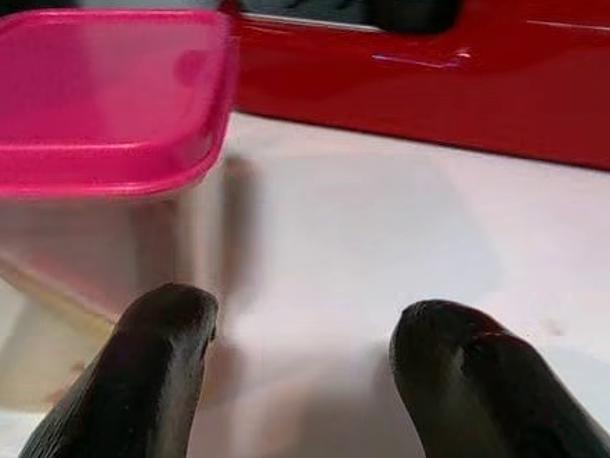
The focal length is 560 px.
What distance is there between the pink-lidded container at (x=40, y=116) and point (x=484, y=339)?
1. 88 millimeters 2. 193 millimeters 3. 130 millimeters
1

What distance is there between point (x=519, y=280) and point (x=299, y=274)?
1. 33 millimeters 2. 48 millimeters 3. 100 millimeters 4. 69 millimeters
4

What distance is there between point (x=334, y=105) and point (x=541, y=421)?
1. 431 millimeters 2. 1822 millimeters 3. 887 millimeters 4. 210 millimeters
4

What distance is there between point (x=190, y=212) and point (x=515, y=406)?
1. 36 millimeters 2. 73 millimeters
2

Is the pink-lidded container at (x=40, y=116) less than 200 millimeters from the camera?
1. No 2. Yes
2

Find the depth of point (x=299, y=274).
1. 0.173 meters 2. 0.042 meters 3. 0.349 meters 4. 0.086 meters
1

